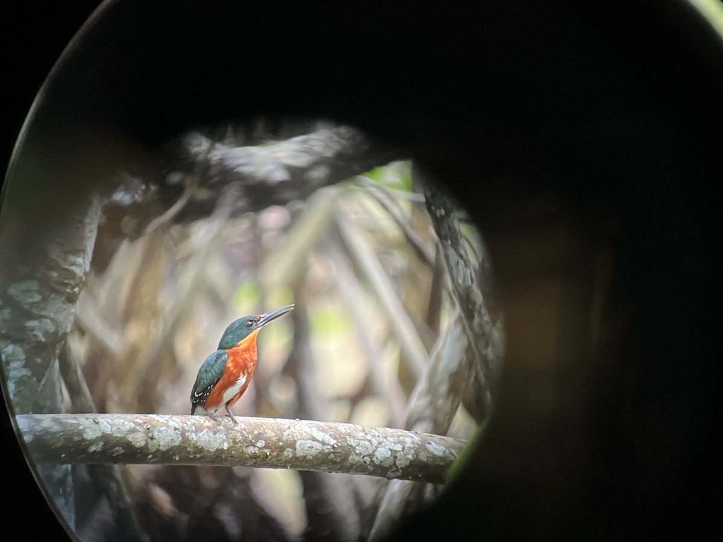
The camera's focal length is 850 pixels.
Seen from the camera, the kingfisher lies at a depth of 28 in.
The point at (520, 346) appears at a camera distance of 28 in.
The estimated depth of the point at (225, 333) from the camera is 28 in.
